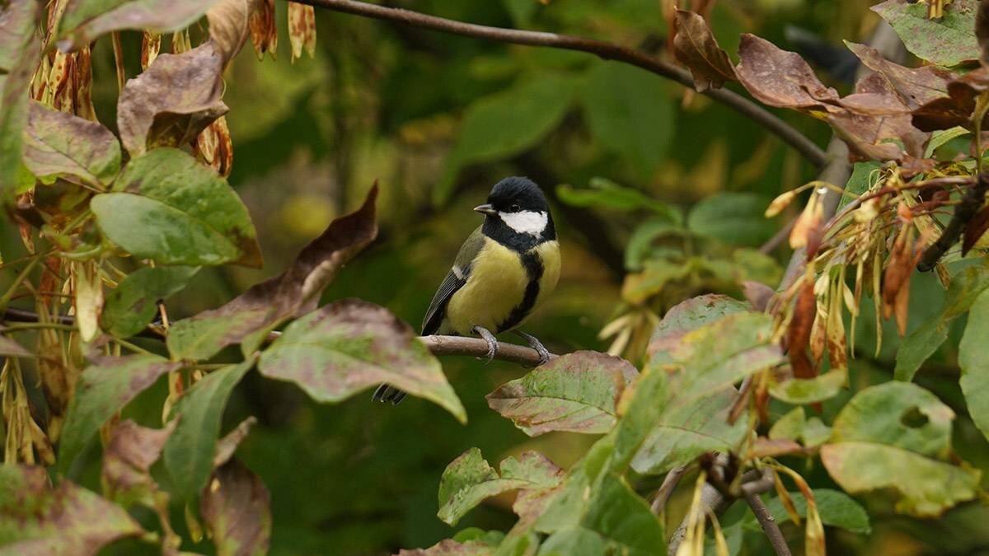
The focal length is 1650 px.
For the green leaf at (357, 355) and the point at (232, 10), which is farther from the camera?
the point at (232, 10)

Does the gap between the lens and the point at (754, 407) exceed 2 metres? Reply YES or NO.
NO

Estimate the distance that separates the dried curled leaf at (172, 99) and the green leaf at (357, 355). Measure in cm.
18.5 centimetres

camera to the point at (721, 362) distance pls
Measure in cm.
71.7 centimetres

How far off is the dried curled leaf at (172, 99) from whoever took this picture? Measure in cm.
81.7 centimetres

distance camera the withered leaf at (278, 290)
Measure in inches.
30.2 inches

